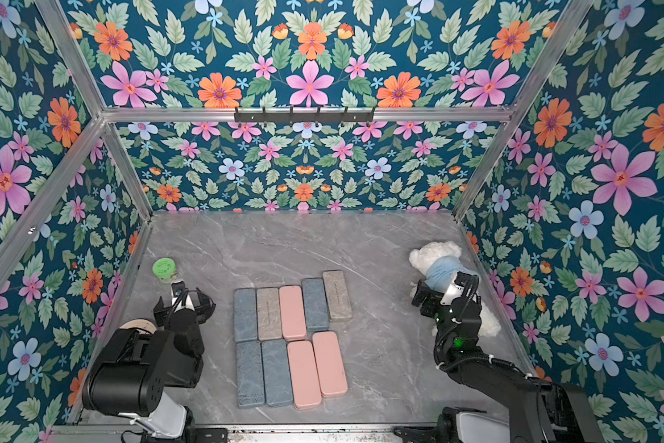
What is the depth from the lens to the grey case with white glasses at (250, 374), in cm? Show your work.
Actual span ≈ 15.6 cm
Opposite edges: (249, 341), (251, 406)
Span in the image = √((251 - 249)² + (406 - 341)²) = 65 px
Focal length ≈ 330 px
Distance from the camera = focal length · actual span / span in the image = 330 · 15.6 / 65 = 79.2 cm
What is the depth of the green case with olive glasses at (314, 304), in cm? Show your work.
Actual span ≈ 16.5 cm
Opposite edges: (311, 277), (318, 331)
Span in the image = √((318 - 311)² + (331 - 277)²) = 54 px
Distance from the camera = focal length · actual span / span in the image = 330 · 16.5 / 54 = 100.8 cm
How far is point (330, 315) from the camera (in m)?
0.93
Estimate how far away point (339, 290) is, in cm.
97.8
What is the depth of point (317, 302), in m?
0.95
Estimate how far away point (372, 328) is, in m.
0.94
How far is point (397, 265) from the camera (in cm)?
108.1
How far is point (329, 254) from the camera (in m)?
1.10
